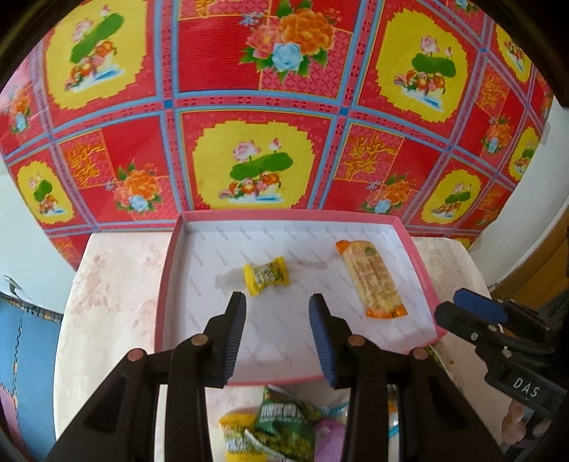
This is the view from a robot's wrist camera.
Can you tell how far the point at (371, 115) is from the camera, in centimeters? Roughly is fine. Approx. 16 centimeters
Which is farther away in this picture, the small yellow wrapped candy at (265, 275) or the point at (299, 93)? The small yellow wrapped candy at (265, 275)
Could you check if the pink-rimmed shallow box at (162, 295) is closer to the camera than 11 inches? Yes
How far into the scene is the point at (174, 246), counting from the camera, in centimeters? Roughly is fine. Approx. 21 centimeters
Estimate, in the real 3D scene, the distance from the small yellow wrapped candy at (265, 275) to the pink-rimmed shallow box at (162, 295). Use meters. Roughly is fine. Approx. 0.10 meters
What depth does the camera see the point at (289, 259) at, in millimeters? Approx. 239 millimeters
